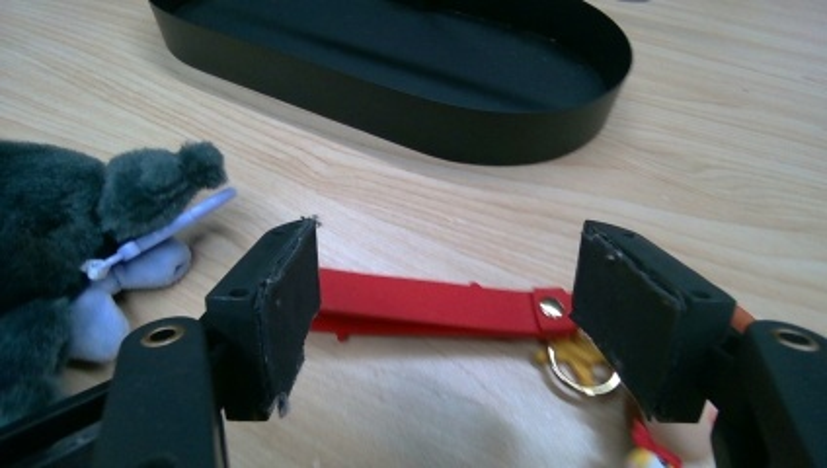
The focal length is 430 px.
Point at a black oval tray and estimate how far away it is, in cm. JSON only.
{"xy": [480, 80], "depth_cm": 24.6}
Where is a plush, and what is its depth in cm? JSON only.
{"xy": [80, 203], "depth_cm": 12.3}
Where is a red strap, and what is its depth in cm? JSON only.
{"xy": [375, 305], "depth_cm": 13.1}
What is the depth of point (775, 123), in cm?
23.6
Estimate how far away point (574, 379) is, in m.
0.13
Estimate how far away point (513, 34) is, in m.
0.28
